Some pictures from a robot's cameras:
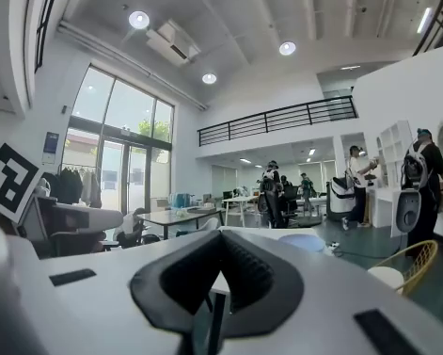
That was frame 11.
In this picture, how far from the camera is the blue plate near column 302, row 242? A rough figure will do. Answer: 71 cm.
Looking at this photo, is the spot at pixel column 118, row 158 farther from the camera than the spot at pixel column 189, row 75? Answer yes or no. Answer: No.
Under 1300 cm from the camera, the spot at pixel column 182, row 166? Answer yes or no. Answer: Yes.
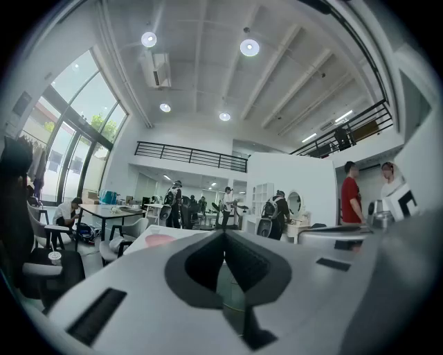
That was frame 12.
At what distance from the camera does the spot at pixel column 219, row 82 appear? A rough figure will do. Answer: 381 cm.
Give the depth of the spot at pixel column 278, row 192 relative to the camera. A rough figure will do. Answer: 226 cm.
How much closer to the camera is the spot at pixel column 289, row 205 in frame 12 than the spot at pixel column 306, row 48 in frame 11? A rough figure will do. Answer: 117 cm.
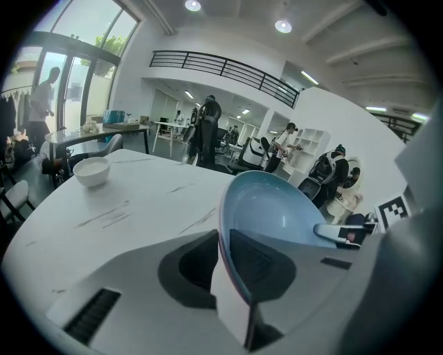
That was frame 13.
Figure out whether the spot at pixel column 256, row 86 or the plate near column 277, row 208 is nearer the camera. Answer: The plate near column 277, row 208.
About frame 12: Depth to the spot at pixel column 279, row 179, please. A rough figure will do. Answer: 297 cm.
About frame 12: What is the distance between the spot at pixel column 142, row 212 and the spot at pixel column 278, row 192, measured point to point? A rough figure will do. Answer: 284 cm.
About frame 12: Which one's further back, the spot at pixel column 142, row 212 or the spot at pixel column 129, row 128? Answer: The spot at pixel column 129, row 128.
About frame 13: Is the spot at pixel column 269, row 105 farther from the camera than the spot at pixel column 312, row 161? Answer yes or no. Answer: Yes.
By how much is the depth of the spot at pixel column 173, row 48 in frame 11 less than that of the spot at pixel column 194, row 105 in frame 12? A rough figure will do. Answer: 214 cm.
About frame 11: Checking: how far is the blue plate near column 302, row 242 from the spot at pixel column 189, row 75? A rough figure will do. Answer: 676 cm.
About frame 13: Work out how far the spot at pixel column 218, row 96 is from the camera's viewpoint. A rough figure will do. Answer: 390 cm.
